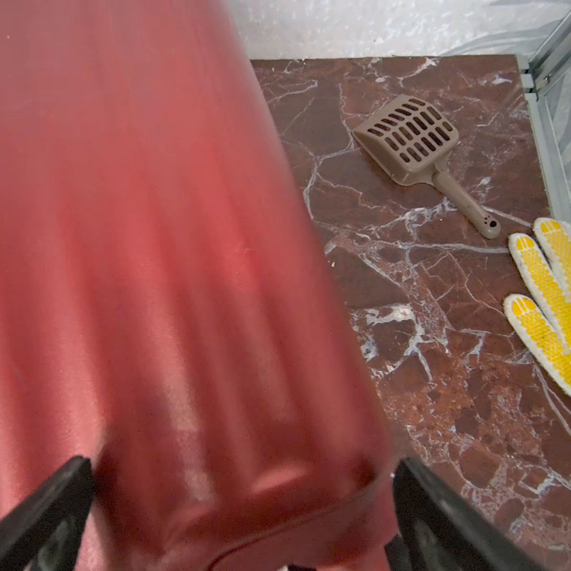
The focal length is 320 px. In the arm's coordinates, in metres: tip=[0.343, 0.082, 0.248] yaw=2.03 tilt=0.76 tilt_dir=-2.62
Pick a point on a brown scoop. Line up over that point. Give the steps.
Brown scoop: pixel (418, 142)
Going straight down, the gripper lands at: (245, 463)
Offset right in the picture ≈ 0.187 m
Offset up in the picture ≈ 0.276 m
Picture right, in the arm's axes = (cos(yaw), sin(yaw)) = (cos(2.03), sin(2.03)) = (-0.443, 0.896)
Picture up, in the arm's axes = (-sin(yaw), cos(yaw)) = (-0.896, -0.443)
Move = offset right × picture right + offset up × picture up = 0.187 × (-0.443, 0.896) + 0.276 × (-0.896, -0.443) = (-0.330, 0.045) m
Target = tip + move = (0.343, 0.082) + (-0.330, 0.045) = (0.013, 0.127) m
Distance to move = √((-0.330)² + 0.045²) = 0.333 m
Lined up before the move (within 0.02 m)? 0.333 ≥ 0.02, so no
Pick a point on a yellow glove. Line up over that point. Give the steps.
Yellow glove: pixel (566, 321)
Going straight down, the gripper lands at: (245, 463)
Offset right in the picture ≈ 0.315 m
Offset up in the picture ≈ 0.085 m
Picture right, in the arm's axes = (cos(yaw), sin(yaw)) = (cos(2.03), sin(2.03)) = (-0.443, 0.896)
Picture up, in the arm's axes = (-sin(yaw), cos(yaw)) = (-0.896, -0.443)
Move = offset right × picture right + offset up × picture up = 0.315 × (-0.443, 0.896) + 0.085 × (-0.896, -0.443) = (-0.216, 0.245) m
Target = tip + move = (0.343, 0.082) + (-0.216, 0.245) = (0.127, 0.327) m
Distance to move = √((-0.216)² + 0.245²) = 0.327 m
Lined up before the move (within 0.02 m)? 0.327 ≥ 0.02, so no
